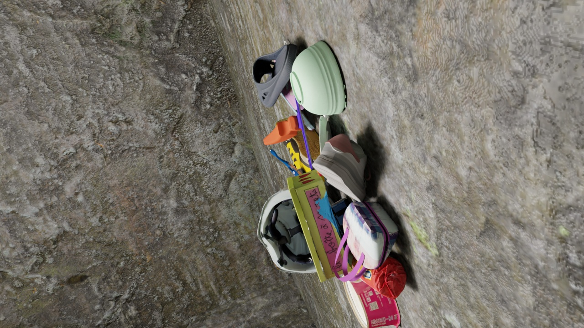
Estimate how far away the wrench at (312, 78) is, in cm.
99.9
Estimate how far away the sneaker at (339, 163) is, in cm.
81.9
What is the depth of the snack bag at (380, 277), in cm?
86.3
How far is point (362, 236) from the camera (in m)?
0.786
